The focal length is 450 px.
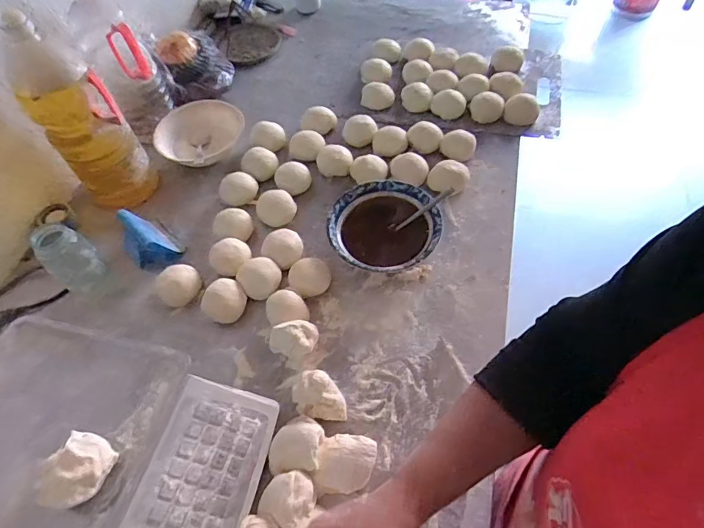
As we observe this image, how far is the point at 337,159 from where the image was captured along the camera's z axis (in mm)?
827

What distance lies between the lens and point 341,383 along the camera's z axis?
61.7 cm

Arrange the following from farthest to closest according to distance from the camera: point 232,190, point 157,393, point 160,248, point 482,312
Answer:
point 232,190 > point 160,248 > point 482,312 > point 157,393

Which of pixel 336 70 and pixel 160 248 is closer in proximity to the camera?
pixel 160 248

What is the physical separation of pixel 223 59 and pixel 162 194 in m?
0.373

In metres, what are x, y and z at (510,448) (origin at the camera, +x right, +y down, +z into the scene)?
(0.139, 0.162, 0.395)

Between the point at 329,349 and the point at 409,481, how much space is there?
0.985 feet

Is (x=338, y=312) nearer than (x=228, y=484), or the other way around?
(x=228, y=484)

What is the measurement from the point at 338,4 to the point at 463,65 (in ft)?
1.589

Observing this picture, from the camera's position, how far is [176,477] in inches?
19.59

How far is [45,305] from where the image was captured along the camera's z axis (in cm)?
70.6

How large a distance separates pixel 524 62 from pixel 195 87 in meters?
0.726

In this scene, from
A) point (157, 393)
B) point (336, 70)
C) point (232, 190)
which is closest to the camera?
point (157, 393)

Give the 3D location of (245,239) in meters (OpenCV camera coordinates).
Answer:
(-0.179, -0.041, 0.761)

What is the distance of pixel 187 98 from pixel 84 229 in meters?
0.351

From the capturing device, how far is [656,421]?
0.788 ft

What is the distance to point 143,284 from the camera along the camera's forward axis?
72.0cm

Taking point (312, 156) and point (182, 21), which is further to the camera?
point (182, 21)

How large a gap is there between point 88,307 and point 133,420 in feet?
0.966

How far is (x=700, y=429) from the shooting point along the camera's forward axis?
0.695 ft

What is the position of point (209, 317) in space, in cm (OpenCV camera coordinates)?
(-21.3, 8.0, 67.9)

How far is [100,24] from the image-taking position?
772mm

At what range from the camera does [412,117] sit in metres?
0.924
